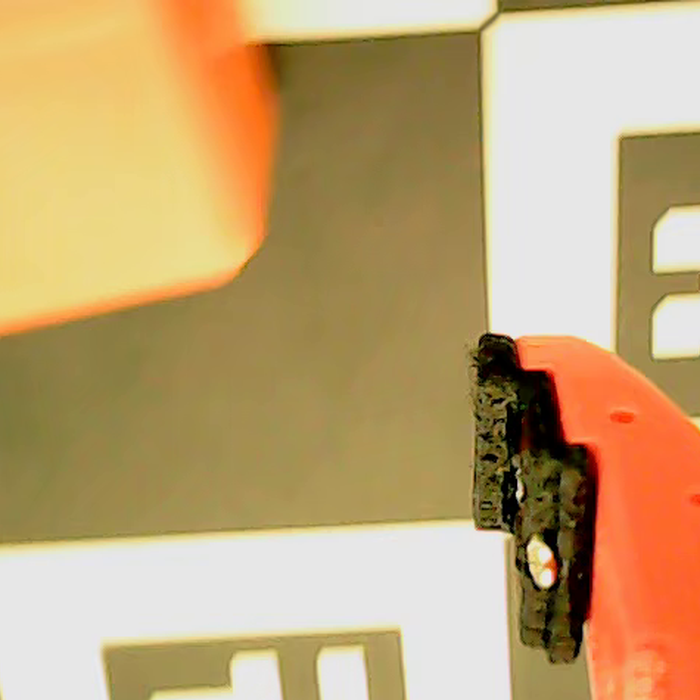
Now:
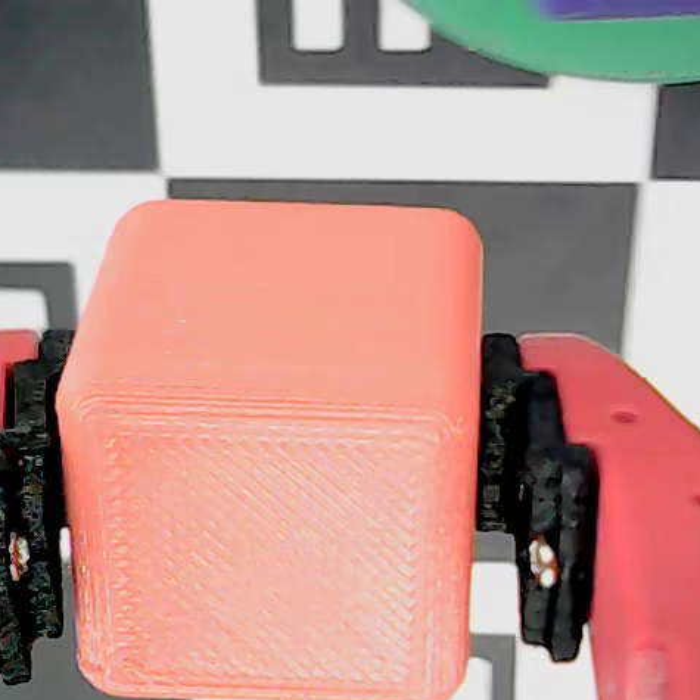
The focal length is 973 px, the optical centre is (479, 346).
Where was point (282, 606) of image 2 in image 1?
out of view
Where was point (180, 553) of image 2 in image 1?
out of view
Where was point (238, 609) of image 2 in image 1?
out of view
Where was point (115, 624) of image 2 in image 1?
out of view
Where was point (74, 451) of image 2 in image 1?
out of view
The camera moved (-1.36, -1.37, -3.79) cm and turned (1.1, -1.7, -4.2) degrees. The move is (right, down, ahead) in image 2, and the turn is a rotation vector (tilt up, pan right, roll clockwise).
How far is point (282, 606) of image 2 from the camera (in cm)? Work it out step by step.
Match in image 1: out of view, so can't triangulate
Depth: about 11.0 cm
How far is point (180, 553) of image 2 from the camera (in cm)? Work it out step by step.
Match in image 1: out of view, so can't triangulate
Depth: about 10.7 cm
